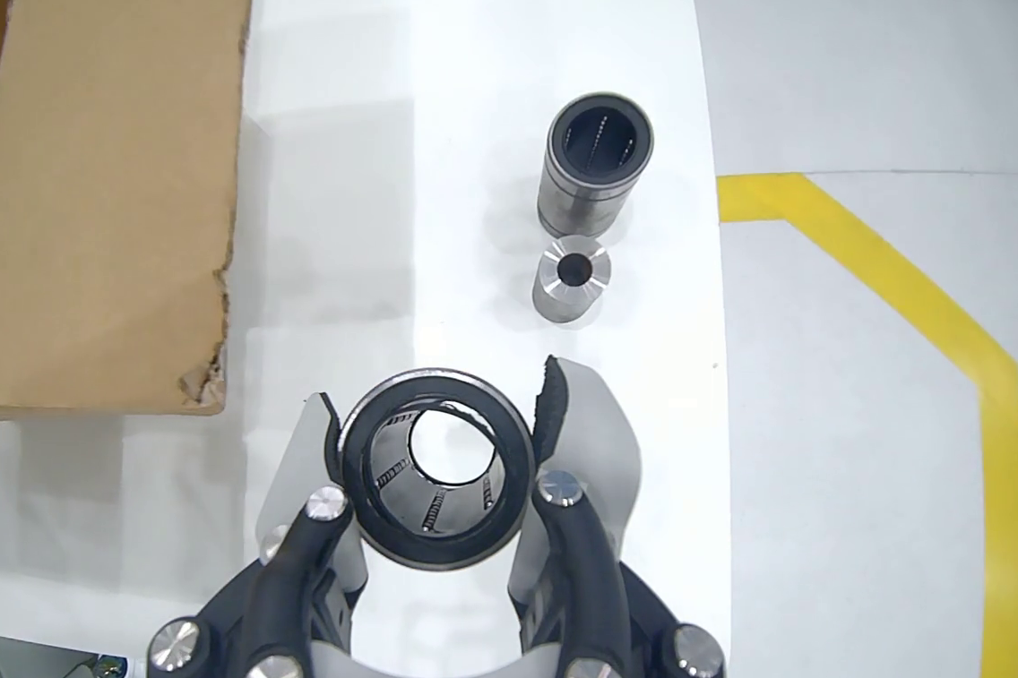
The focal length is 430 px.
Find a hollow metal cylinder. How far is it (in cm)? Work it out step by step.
Position in the image: (600, 138)
Edges: (543, 158), (641, 174)
Apparent size = sqrt((641 - 543)**2 + (174 - 158)**2) = 99 px
Physical size ~ 4.8 cm
Depth = focal length * physical size / apparent size = 430 * 4.8 / 99 = 20.8 cm
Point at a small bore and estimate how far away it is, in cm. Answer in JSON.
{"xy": [573, 270], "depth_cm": 23.2}
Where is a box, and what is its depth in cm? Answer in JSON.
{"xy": [67, 82], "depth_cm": 13.8}
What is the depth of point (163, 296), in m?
0.131
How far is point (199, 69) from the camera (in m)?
0.129
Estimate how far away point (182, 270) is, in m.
0.130
